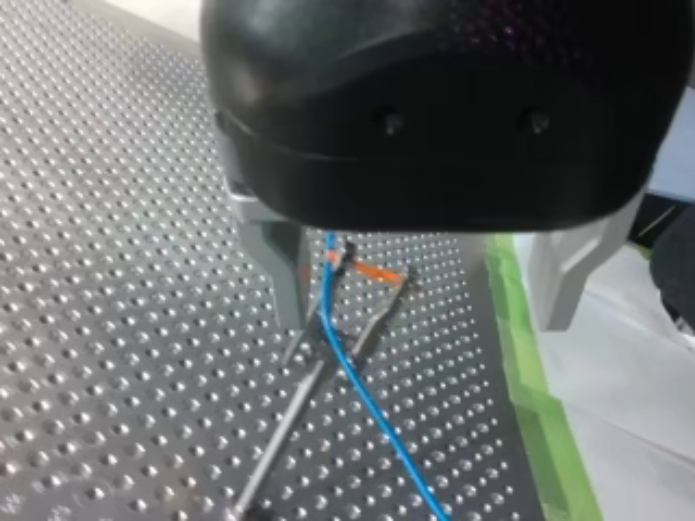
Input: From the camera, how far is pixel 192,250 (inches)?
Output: 19.4 in
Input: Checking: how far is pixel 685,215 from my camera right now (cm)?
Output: 89.6 cm
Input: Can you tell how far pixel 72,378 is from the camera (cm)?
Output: 35.8 cm
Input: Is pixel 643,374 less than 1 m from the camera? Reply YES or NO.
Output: YES
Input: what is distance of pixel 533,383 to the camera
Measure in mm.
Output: 538 mm
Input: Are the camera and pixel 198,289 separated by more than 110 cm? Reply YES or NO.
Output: NO
